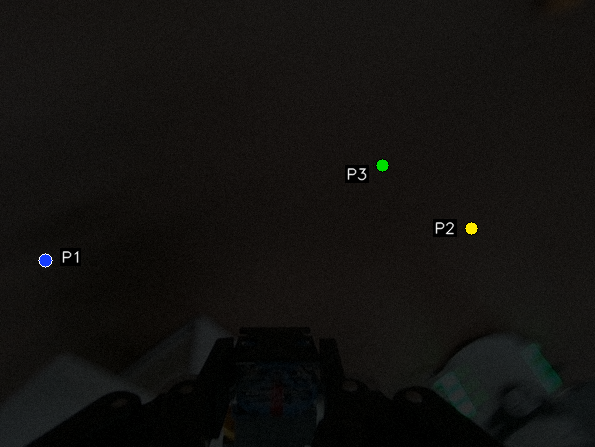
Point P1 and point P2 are 22.0 in apart.
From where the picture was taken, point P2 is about 19.7 in away.
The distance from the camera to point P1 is 17.3 in.
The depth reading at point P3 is 17.1 in.
